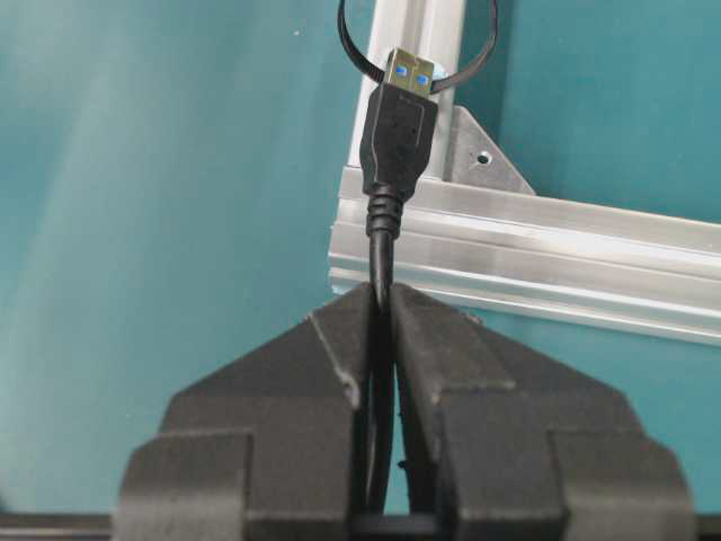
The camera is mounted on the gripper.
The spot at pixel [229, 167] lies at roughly 0.257 m from the camera.
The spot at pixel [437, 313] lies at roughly 0.129 m from the camera.
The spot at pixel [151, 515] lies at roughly 0.077 m from the camera.
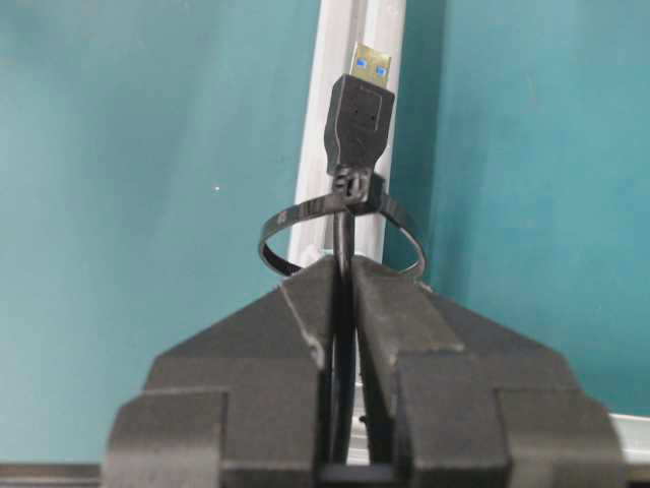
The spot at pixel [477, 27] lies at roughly 0.269 m from the camera.
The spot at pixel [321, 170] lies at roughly 0.216 m from the camera.
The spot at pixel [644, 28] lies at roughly 0.274 m from the camera.
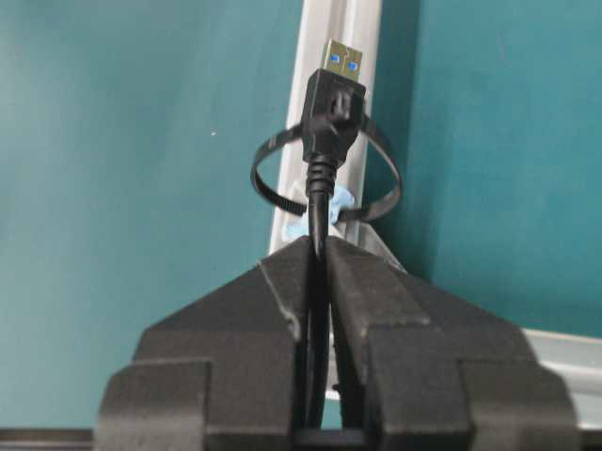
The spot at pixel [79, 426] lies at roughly 0.214 m from the camera.
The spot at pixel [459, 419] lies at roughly 0.077 m from the camera.
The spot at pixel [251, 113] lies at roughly 0.251 m from the camera.
